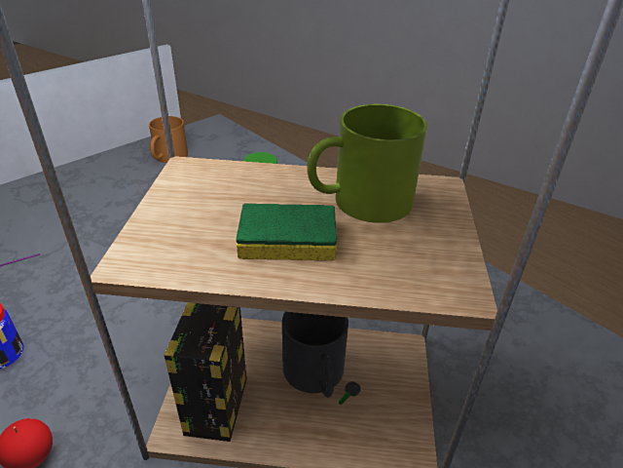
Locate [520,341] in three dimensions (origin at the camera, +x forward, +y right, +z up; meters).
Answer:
(0.815, 0.341, -0.176)

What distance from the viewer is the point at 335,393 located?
2.333 feet

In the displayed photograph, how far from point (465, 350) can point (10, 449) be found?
643 millimetres

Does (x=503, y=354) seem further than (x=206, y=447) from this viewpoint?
Yes

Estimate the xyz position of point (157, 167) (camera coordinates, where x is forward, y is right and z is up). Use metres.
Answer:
(1.231, -0.381, 0.165)

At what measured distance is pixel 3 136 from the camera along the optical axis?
1.352 metres

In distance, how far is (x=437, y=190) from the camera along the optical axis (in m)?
0.597

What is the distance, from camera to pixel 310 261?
48.8 centimetres

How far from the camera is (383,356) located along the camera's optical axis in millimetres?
766

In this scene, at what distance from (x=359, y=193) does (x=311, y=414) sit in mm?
334

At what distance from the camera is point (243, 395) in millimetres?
705

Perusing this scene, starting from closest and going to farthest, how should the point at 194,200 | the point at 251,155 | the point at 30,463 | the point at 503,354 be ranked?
the point at 194,200 → the point at 30,463 → the point at 503,354 → the point at 251,155

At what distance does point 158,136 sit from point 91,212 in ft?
0.808

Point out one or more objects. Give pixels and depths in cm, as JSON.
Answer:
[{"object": "sponge", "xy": [286, 232], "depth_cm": 48.2}, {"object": "mug", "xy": [160, 138], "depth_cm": 120.8}, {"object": "key", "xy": [350, 391], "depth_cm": 71.0}]

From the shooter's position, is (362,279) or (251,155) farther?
(251,155)

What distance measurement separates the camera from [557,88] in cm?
251.7

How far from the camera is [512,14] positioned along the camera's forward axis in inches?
96.57

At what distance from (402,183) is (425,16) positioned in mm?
2483
